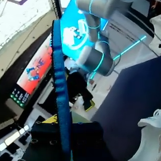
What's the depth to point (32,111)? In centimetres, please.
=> 732 cm.
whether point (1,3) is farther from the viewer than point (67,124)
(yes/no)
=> Yes.
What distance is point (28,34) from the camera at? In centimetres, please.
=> 513 cm.
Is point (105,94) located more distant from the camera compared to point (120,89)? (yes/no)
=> Yes.
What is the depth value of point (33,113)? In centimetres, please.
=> 732 cm.
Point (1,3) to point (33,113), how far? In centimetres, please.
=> 746 cm.
